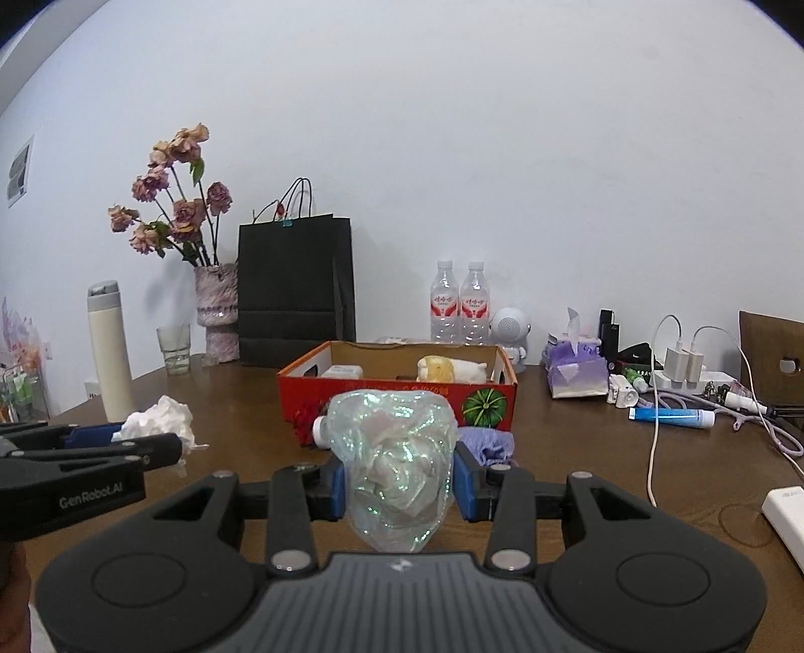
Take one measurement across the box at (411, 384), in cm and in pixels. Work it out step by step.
Real span ≈ 32.2 cm
Endpoints: (277, 378), (516, 389)
Span in pixels = √((516 - 277)² + (389 - 378)²) = 239 px
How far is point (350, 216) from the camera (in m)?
0.808
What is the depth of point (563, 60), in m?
0.606
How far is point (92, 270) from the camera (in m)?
1.013
